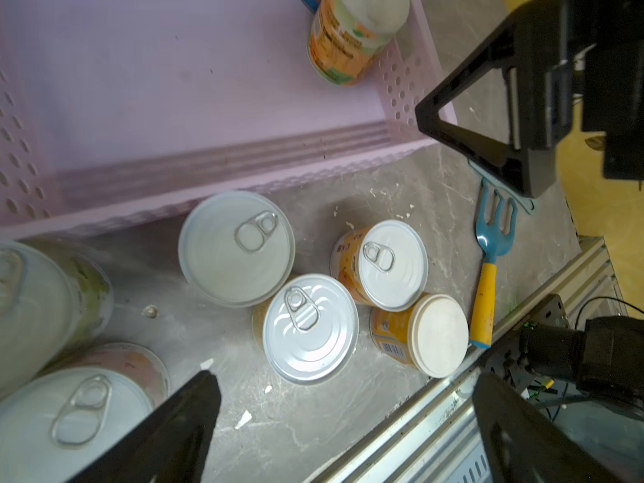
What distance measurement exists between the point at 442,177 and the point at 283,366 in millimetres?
298

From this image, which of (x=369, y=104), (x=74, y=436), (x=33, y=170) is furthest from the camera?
(x=369, y=104)

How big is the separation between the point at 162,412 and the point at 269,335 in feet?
0.376

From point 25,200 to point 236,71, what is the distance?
0.611 ft

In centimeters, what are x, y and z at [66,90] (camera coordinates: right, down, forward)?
(-19.2, -10.7, 21.6)

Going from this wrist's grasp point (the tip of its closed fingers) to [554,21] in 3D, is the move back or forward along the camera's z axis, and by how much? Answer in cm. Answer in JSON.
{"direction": "back", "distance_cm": 2.1}

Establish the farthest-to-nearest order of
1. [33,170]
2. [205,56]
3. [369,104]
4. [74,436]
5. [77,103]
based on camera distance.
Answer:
1. [369,104]
2. [205,56]
3. [77,103]
4. [33,170]
5. [74,436]

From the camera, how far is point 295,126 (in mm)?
281

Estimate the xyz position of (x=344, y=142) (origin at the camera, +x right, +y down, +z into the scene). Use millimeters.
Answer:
(26, -105, 301)

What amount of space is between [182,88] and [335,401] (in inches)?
12.08

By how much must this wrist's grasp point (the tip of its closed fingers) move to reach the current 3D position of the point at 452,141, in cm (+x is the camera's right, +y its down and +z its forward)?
(6.5, -10.0, 4.6)

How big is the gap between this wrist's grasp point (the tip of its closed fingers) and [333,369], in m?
0.119

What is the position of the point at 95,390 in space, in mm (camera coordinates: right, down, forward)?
(-123, 76, 159)

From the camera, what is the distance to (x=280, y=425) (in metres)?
0.248

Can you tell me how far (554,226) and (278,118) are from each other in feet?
1.605

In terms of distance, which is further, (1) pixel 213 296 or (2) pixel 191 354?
(2) pixel 191 354

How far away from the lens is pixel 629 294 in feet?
1.594

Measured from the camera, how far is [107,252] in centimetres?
21.6

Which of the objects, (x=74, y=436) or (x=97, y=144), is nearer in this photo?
(x=74, y=436)

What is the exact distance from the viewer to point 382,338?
0.269 m

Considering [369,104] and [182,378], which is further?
[369,104]

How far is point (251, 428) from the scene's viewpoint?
0.239 meters

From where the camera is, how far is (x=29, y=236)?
138 millimetres

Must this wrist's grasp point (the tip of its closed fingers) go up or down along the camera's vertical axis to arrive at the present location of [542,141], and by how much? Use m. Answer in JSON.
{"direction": "up", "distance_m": 0.082}

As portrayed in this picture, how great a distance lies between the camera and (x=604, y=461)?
0.419 m

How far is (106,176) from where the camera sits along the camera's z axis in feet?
0.721

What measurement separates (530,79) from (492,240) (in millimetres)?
329
